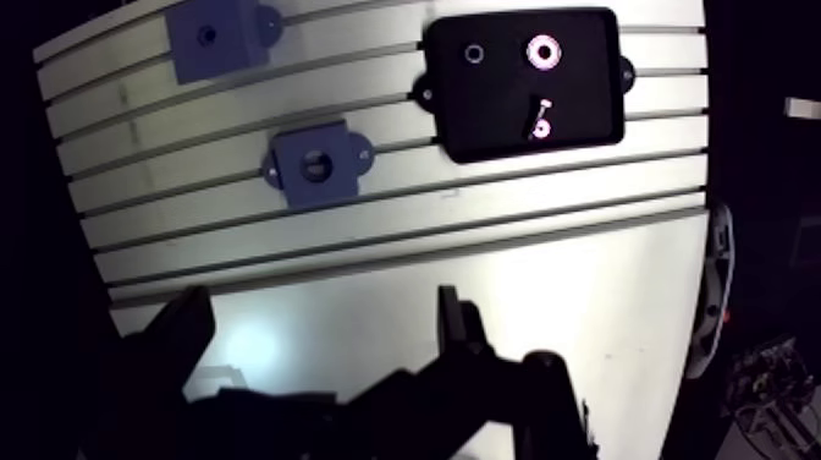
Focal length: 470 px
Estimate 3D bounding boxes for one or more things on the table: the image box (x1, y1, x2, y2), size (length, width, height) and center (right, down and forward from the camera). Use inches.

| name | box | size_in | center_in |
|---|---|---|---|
| blue plastic block | [263, 122, 374, 208] | [4.5, 3.0, 1.0] | [-3.8, -2.6, 18.4] |

